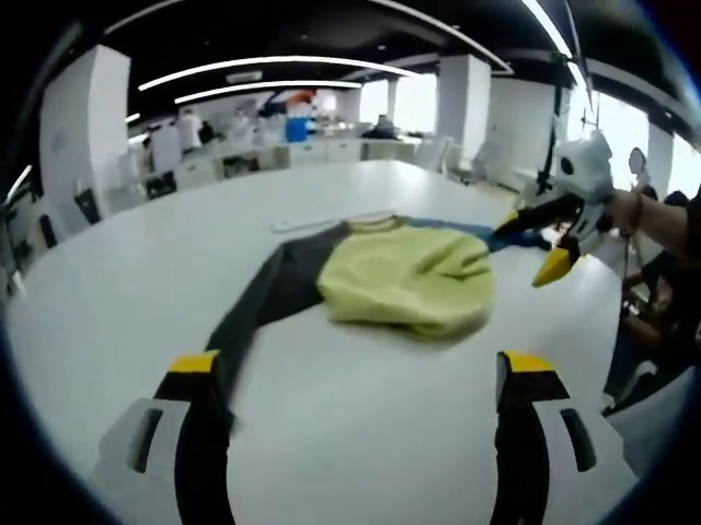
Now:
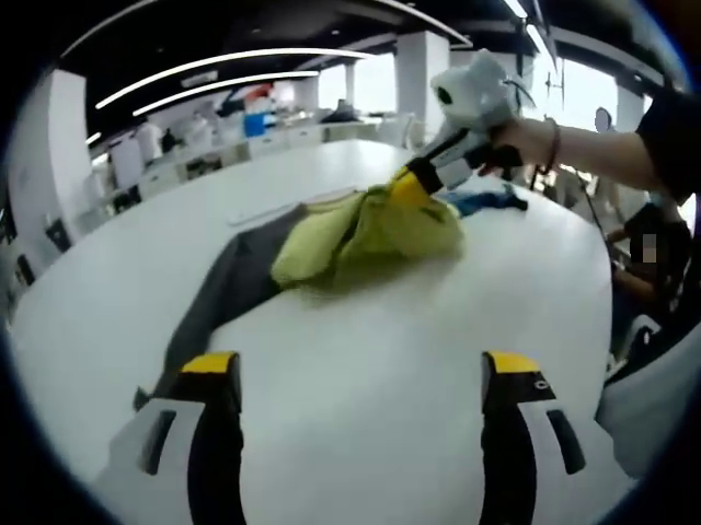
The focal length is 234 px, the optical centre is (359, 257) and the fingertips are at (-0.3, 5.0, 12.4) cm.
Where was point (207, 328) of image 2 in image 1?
[249, 329]
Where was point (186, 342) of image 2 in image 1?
[226, 341]
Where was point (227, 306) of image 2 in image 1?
[270, 310]
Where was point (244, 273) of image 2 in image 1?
[289, 281]
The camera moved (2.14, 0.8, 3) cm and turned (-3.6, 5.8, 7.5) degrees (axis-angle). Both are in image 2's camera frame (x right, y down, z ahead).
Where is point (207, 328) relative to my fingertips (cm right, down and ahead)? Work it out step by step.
In image 1: (249, 329)
Lens distortion: too large to triangulate
Depth by eye ≈ 19.2 cm
Right of the camera ≈ -15.4 cm
Down from the camera ≈ 7.2 cm
Offset = (right, down, depth) - fingertips = (-15.4, 7.2, 19.2) - (-0.3, 5.0, 12.4) = (-15.1, 2.2, 6.8) cm
Is that point where the fingertips would close? no
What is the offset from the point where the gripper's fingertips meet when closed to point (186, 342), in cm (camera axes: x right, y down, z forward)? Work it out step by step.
In image 1: (226, 341)
Lens distortion: too large to triangulate
Depth by eye ≈ 17.4 cm
Right of the camera ≈ -17.2 cm
Down from the camera ≈ 8.5 cm
Offset = (right, down, depth) - fingertips = (-17.2, 8.5, 17.4) - (-0.3, 5.0, 12.4) = (-16.9, 3.5, 5.0) cm
Is that point where the fingertips would close? no
